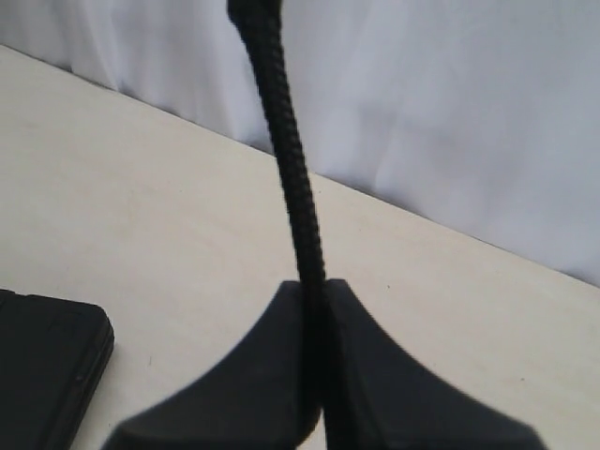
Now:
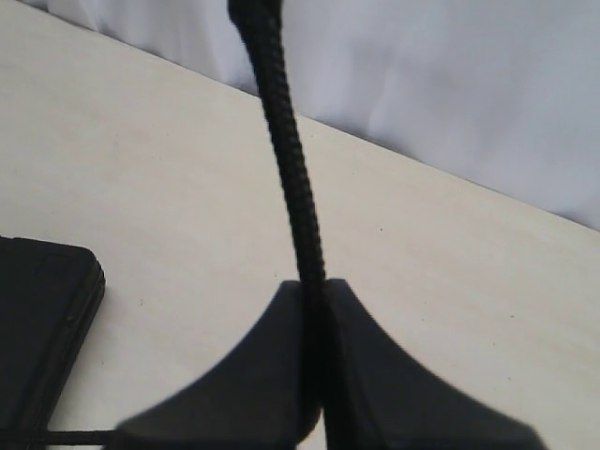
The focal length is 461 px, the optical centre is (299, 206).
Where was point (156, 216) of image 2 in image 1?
[166, 271]
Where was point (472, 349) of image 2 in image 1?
hidden
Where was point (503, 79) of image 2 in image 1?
[506, 142]
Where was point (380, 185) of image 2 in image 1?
[387, 241]
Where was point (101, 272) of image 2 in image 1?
[111, 329]
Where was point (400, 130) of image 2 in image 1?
[406, 187]
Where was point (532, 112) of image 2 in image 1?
[535, 173]
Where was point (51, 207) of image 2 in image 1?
[64, 262]
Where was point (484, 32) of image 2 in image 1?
[485, 98]
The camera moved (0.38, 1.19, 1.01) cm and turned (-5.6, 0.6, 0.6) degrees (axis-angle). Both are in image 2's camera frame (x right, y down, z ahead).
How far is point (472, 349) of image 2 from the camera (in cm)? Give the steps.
Same point in image 1: hidden, so can't triangulate
Depth ≈ 42.4 cm
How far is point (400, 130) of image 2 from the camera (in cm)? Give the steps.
Same point in image 1: (406, 187)
Lens distortion: small
Corrected for the turn = (406, 187) rotated by (5.6, -0.6, -0.6) degrees = (401, 141)
Shift in y = 141 - 130 = 11 px
Pixels from centre = 141 - 206 = -65 px
Depth = (focal length * move down - pixels from centre * move ahead) / shift = (461 * 1.19 - (-65) * 1.01) / 11 = (548.59 - (-65.65)) / 11 = 614.24 / 11 = 55.8 cm
